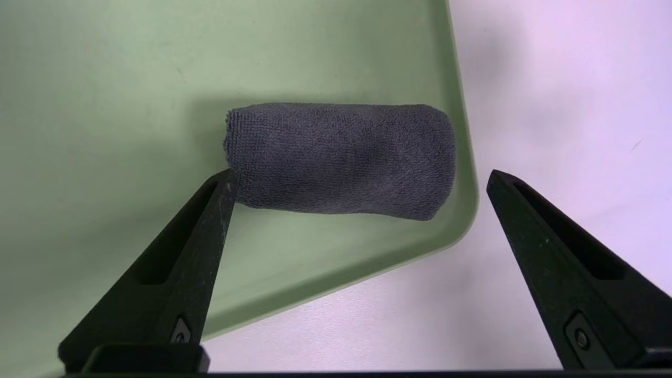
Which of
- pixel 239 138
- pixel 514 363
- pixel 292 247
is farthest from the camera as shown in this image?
pixel 514 363

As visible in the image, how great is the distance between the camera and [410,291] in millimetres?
236

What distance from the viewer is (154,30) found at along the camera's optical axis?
0.17 meters

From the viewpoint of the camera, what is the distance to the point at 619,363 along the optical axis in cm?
6.6

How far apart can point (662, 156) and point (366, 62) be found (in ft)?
1.05

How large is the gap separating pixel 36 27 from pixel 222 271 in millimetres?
147

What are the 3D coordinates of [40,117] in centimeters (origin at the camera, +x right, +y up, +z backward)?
(-13.9, 3.5, -15.8)

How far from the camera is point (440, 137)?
175 mm

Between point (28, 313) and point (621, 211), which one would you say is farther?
point (621, 211)

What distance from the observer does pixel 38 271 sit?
162 millimetres

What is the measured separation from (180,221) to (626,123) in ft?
1.24

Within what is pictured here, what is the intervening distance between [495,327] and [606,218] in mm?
148

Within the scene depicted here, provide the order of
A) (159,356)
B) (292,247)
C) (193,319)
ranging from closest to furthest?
(159,356) → (193,319) → (292,247)

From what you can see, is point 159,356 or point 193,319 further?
point 193,319

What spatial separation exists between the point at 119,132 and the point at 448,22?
0.679 ft

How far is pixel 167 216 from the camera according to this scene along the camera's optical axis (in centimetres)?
18.0

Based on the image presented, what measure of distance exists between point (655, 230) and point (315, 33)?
1.224ft

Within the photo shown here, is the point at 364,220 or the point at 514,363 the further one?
the point at 514,363

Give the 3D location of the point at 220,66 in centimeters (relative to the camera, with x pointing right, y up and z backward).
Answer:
(-6.2, 6.8, -18.3)

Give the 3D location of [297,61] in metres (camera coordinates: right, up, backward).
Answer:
(-0.022, 0.076, -0.198)

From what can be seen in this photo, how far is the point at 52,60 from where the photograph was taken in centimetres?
15.8

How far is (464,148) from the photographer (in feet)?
0.78

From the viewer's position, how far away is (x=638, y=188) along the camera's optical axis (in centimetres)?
31.4
